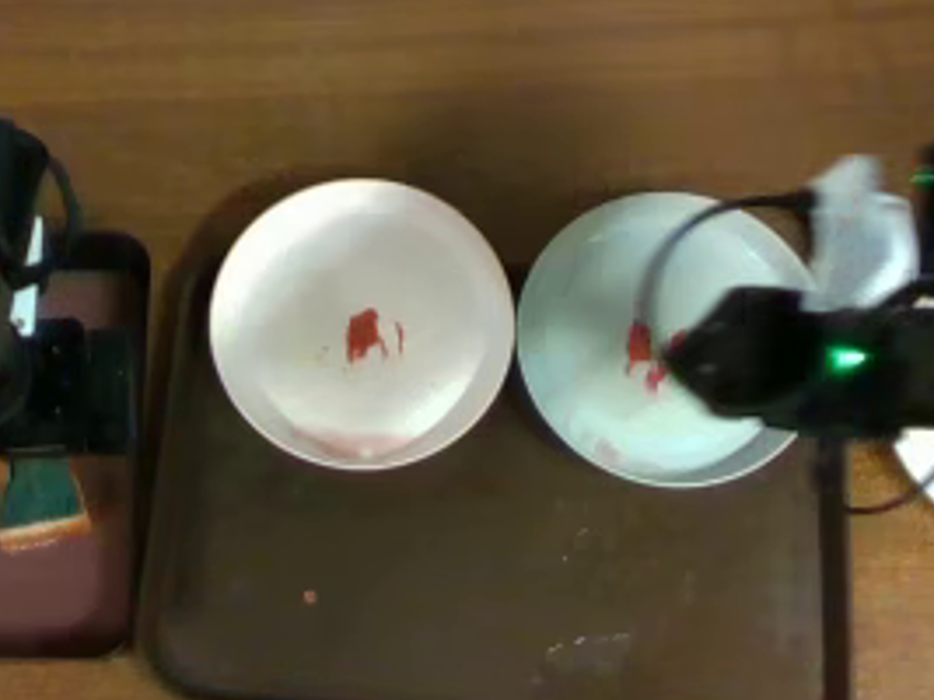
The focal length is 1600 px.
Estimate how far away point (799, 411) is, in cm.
77.7
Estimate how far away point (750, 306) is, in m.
0.787
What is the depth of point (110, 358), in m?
0.812
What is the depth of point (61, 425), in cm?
77.7
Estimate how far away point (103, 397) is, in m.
0.801
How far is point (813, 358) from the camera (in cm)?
76.8
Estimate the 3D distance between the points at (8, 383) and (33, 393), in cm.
4.6
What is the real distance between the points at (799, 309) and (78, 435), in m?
0.355
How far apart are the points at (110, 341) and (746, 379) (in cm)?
31.6
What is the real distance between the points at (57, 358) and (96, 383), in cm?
2.7
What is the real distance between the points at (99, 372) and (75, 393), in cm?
2.7
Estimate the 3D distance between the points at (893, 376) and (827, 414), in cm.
5.9
